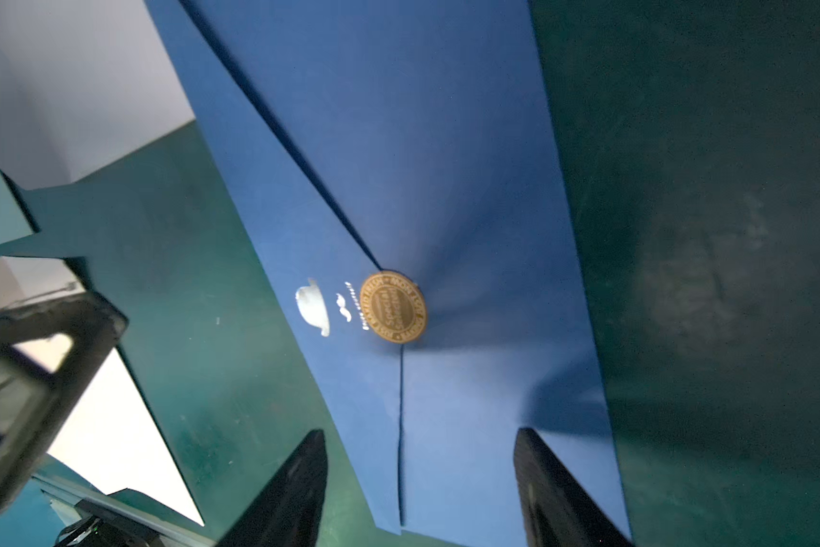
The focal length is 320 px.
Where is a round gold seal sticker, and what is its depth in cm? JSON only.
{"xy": [394, 307], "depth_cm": 11.0}
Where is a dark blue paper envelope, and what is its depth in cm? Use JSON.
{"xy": [402, 148], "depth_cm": 9.0}
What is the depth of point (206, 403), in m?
0.193
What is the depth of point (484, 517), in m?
0.130
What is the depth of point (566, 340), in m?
0.091
